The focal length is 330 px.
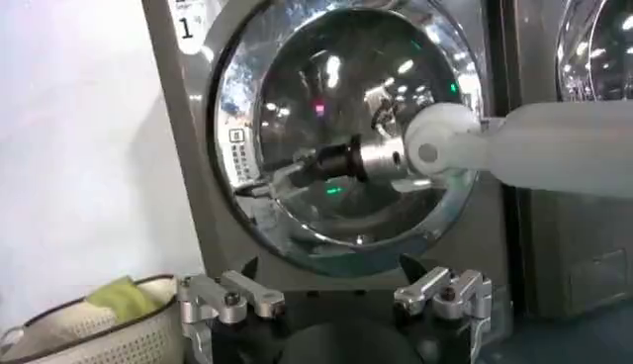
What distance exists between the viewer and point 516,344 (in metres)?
0.75

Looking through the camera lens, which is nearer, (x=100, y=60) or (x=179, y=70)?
(x=179, y=70)

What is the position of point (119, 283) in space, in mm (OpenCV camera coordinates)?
(-580, 285, 949)

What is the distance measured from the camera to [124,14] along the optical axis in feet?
3.79

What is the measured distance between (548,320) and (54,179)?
1.58 meters

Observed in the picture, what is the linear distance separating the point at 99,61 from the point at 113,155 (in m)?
0.33

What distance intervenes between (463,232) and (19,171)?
140.5 cm

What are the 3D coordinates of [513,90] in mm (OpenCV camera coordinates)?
(434, -211, 715)

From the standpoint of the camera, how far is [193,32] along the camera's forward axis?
0.53m

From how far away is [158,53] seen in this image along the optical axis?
0.54 metres

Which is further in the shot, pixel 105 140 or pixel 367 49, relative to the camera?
pixel 105 140

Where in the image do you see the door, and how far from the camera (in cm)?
(235, 95), 56.0 cm

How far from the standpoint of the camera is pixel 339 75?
1.987 ft

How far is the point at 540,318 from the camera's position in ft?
2.63

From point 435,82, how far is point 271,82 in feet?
1.05

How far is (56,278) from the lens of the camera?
1.17 metres

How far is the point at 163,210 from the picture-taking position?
1251mm
